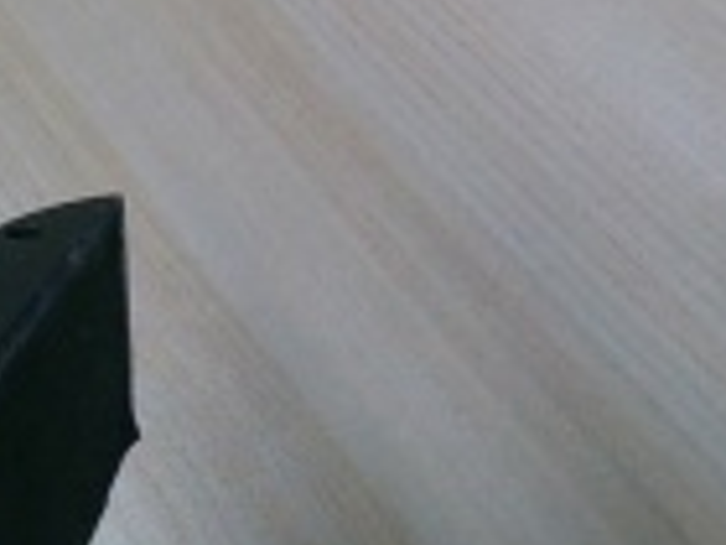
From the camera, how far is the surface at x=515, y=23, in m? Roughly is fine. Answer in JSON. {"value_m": 0.16}
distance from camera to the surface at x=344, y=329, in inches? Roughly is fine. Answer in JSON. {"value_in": 6}
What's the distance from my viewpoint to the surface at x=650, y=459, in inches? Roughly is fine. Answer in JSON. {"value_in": 5}
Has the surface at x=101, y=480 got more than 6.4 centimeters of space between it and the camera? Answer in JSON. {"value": true}
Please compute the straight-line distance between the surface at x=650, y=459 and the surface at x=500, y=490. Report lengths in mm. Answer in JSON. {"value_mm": 17}
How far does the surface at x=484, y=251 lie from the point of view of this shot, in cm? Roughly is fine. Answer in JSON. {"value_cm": 14}
